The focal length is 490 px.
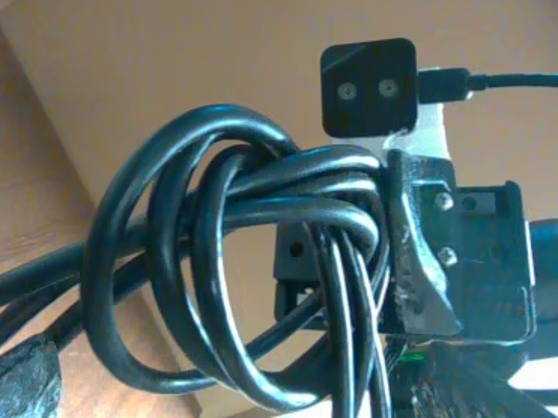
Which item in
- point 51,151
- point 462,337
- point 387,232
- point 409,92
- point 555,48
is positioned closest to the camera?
point 387,232

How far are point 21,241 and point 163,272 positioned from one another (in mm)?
617

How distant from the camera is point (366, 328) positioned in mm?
130

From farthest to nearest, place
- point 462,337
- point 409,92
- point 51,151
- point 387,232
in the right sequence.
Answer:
point 51,151, point 409,92, point 462,337, point 387,232

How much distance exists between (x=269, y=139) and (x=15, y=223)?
621 millimetres

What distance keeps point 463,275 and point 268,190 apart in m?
0.115

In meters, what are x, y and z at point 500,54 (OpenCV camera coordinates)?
(0.307, -0.216, 0.690)

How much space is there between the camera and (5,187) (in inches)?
24.83

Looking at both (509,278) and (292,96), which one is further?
(292,96)

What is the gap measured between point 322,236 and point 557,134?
68.8 cm

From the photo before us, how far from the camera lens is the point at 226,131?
0.312 feet

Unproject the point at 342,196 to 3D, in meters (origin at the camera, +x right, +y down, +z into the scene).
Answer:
(0.016, -0.003, 0.124)

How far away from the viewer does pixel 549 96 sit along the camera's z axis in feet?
2.243

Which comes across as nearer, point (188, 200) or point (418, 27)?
point (188, 200)

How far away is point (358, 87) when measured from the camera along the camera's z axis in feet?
0.732

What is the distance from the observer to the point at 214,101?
78.3 cm

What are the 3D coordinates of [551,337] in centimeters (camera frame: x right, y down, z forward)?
(13.6, 6.4, 25.5)

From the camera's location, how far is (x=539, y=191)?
705 millimetres

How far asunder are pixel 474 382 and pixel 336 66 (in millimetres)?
169

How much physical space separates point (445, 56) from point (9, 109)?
2.137 feet

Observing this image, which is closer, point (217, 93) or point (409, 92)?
point (409, 92)

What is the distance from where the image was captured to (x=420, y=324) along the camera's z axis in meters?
0.176

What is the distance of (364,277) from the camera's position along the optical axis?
130mm
